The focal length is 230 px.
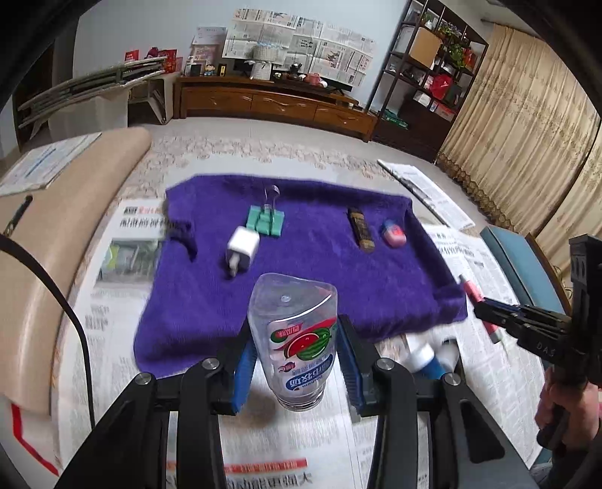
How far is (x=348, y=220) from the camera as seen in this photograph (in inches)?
12.76

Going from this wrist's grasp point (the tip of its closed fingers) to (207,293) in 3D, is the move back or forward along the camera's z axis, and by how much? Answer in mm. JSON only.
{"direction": "forward", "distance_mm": 71}

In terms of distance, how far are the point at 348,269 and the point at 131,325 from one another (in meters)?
0.237

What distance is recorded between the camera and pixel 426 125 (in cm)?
195.4

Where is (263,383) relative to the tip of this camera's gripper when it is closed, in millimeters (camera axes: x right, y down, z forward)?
(-27, 63, 38)

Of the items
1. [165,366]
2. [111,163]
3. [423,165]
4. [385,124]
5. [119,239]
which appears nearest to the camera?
[165,366]

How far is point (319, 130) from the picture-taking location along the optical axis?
1.853 metres

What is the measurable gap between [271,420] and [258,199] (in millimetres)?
255

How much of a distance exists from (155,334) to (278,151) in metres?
0.412

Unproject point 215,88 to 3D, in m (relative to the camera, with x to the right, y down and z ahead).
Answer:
(-0.657, -1.391, 1.392)

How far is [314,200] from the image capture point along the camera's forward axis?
323 millimetres

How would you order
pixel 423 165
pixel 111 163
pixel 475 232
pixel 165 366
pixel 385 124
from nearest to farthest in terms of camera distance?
pixel 165 366 < pixel 111 163 < pixel 475 232 < pixel 385 124 < pixel 423 165

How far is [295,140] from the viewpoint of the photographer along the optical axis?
156.1cm

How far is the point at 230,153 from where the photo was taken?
390 mm

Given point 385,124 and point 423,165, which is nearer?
point 385,124

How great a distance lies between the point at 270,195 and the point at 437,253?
0.248 metres

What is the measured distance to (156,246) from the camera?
22.4 cm

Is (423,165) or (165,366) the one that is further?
(423,165)

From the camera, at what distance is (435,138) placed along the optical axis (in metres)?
2.089

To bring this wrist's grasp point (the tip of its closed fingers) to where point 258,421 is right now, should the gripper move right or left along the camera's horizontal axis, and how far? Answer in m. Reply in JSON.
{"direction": "left", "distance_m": 0.030}

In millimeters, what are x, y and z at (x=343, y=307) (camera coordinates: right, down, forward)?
(47, 47, 229)

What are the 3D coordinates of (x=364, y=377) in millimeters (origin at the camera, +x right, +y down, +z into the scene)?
(23, 40, 71)

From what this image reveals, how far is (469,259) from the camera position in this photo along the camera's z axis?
366 mm

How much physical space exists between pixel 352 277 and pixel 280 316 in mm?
178

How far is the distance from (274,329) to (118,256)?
0.222 metres

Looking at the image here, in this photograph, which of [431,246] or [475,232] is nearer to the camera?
[431,246]

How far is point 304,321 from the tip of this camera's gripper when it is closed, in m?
0.042
